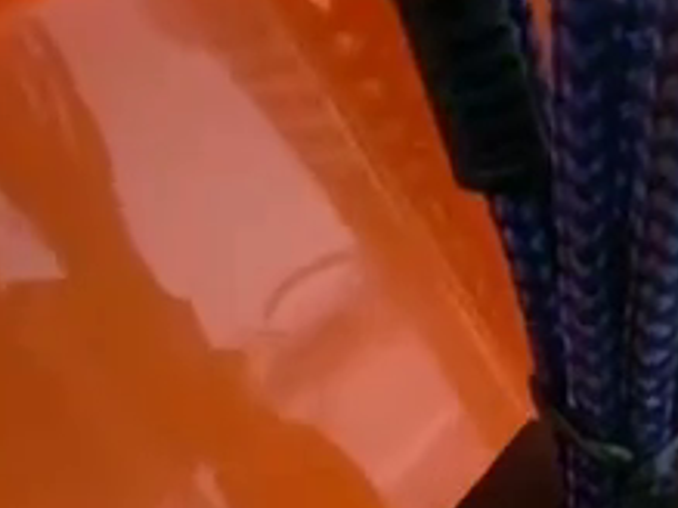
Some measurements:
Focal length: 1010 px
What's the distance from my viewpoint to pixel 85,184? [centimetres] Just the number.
14.6
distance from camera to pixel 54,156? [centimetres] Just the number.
14.4
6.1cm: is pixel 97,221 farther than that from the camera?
yes
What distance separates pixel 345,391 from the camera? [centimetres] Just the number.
16.5
